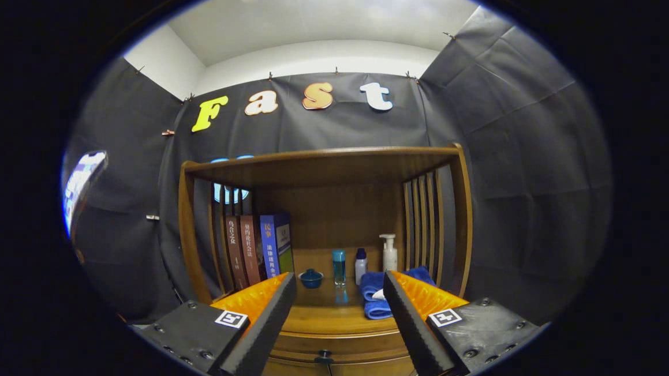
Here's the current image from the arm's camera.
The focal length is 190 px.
(1) Please tell me the depth of pixel [261, 66] as seen from the camera. Answer in centimeters. A rough figure will do. Spell it out.
Solution: one hundred twenty-four centimetres
(2) Please tell me the depth of pixel [367, 185] as seen from the camera. Answer in centimeters. A rough figure will do. Spell it out.
Solution: sixty-four centimetres
(3) Please tell me the depth of pixel [468, 241] as seen from the camera. Answer in centimeters. A rough figure will do. Spell it out.
Solution: twenty-five centimetres
(4) Please tell me the depth of pixel [483, 245] as seen from the camera. Answer in centimeters. A rough figure will do. Spell it out.
Solution: sixty-five centimetres
(5) Please tell me the depth of pixel [298, 201] as seen from the camera. Answer in centimeters. A rough figure will do. Spell it out.
Solution: sixty-four centimetres
(6) Please tell me the depth of pixel [181, 185] as seen from the camera. Answer in centimeters. A rough figure will do. Spell it out.
Solution: thirty centimetres
(7) Check: pixel [236, 185] nearer than 30 centimetres to camera? Return a boolean.
Solution: false
(8) Give an estimate of the distance between pixel [298, 201] and pixel [468, 241]. Answer in centimeters. A rough figure will do. Spell it out.
Solution: fifty-two centimetres
